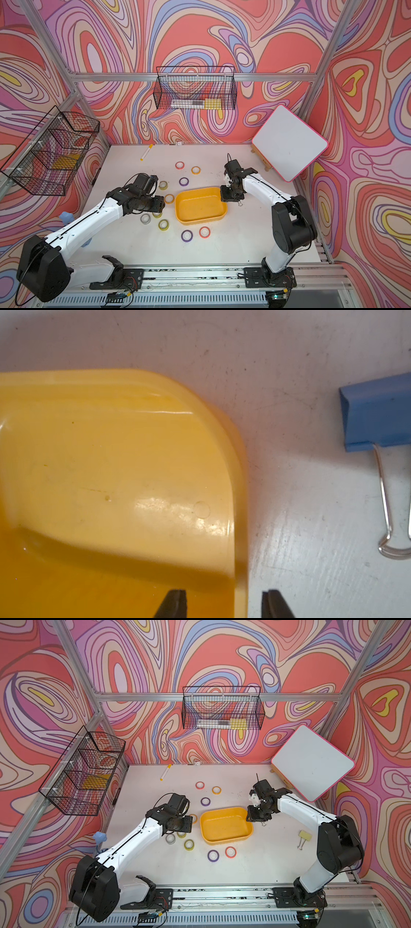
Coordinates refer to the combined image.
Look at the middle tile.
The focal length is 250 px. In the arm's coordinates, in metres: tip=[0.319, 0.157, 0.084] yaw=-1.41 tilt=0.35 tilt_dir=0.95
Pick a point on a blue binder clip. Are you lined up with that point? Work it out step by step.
Blue binder clip: pixel (402, 410)
Spot straight below the gripper: (240, 583)
Error right in the picture ≈ 0.067 m
Error up in the picture ≈ 0.069 m
Picture right, in the arm's axes = (cos(yaw), sin(yaw)) = (cos(-1.41), sin(-1.41)) = (0.160, -0.987)
Picture up, in the arm's axes = (-sin(yaw), cos(yaw)) = (0.987, 0.160)
Move = error right · picture right + error up · picture up = 0.067 · (0.160, -0.987) + 0.069 · (0.987, 0.160) = (0.079, -0.055) m
Goal = tip + move = (0.319, 0.157) + (0.079, -0.055) = (0.398, 0.102) m
Length of the move = √(0.079² + (-0.055)²) = 0.096 m
Lined up (within 0.02 m)? 0.096 ≥ 0.02, so no
